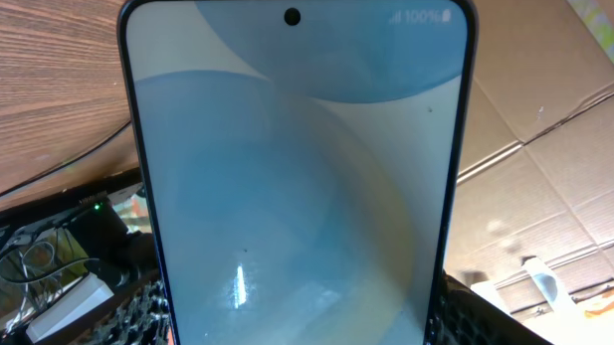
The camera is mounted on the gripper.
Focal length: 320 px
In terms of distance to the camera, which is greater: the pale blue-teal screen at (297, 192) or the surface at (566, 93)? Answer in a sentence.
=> Between the pale blue-teal screen at (297, 192) and the surface at (566, 93), the more distant from the lens is the surface at (566, 93).
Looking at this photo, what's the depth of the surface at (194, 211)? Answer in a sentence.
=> In camera coordinates, the surface at (194, 211) has a depth of 8.0 cm.
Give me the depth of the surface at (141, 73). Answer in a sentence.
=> From the viewpoint of this photo, the surface at (141, 73) is 7.0 cm away.
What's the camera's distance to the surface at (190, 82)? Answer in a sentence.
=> The camera's distance to the surface at (190, 82) comes out to 7.0 cm.
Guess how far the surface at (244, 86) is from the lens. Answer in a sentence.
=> The camera's distance to the surface at (244, 86) comes out to 7.0 cm.
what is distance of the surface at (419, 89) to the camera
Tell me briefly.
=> The scene depth at the surface at (419, 89) is 6.9 cm.
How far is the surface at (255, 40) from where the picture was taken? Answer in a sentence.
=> Seen from the camera, the surface at (255, 40) lies at a depth of 6.6 cm.
